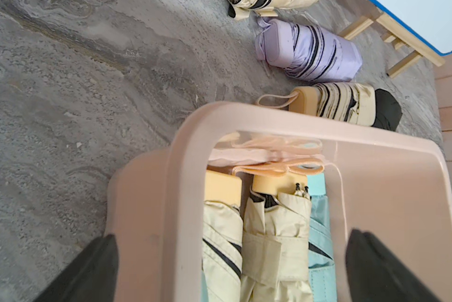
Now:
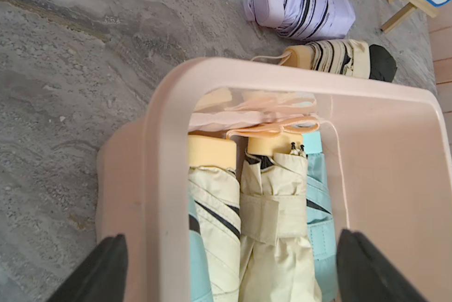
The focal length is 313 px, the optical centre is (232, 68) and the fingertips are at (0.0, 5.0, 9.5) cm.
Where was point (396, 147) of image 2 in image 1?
[400, 195]
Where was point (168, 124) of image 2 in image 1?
[189, 163]
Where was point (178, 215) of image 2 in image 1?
[194, 251]
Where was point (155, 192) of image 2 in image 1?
[174, 227]
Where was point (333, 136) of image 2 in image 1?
[337, 178]
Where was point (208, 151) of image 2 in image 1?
[214, 186]
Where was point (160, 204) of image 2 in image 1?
[177, 238]
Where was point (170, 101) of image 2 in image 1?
[192, 141]
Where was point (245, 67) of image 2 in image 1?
[259, 112]
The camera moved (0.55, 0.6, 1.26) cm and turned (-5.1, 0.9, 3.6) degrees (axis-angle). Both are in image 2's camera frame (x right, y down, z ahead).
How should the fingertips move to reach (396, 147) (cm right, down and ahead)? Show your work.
Match in image 1: (400, 195)
Lens distortion: small
Without the rotation = (400, 195) rotated by (5.1, -0.9, -3.6) degrees = (395, 153)
Disparity in y = 153 − 147 = 6 px, too small to triangulate
Depth by eye ≈ 29.5 cm
Right of the camera ≈ 15.5 cm
Down from the camera ≈ 7.0 cm
From the fingertips = (right, down, depth) − fingertips = (15.5, 7.0, 29.5) − (0.0, 5.0, 9.5) = (15.5, 2.0, 20.0) cm
Between the fingers? no
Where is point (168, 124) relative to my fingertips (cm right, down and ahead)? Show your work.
Match in image 1: (189, 163)
Lens distortion: small
Without the rotation = (189, 163) rotated by (5.1, -0.9, -3.6) degrees = (190, 136)
Disparity in x = 190 − 168 = 22 px
Pixels from centre = 190 − 232 = -42 px
Depth = (focal length × move right − pixels from centre × move ahead) ÷ disparity = (313 × 0.55 − (-42) × 1.26) ÷ 22 = (172.15 − (-52.92)) ÷ 22 = 225.07 ÷ 22 = 10.2 cm
Right of the camera = (x − centre x) × depth ÷ focal length = (168 − 232) × 10.2 ÷ 313 = -2.1 cm
Down from the camera = (y − centre y) × depth ÷ focal length = (124 − 68) × 10.2 ÷ 313 = 1.8 cm
From the fingertips = (right, down, depth) − fingertips = (-2.1, 1.8, 10.2) − (0.0, 5.0, 9.5) = (-2.1, -3.2, 0.7) cm
Between the fingers? no
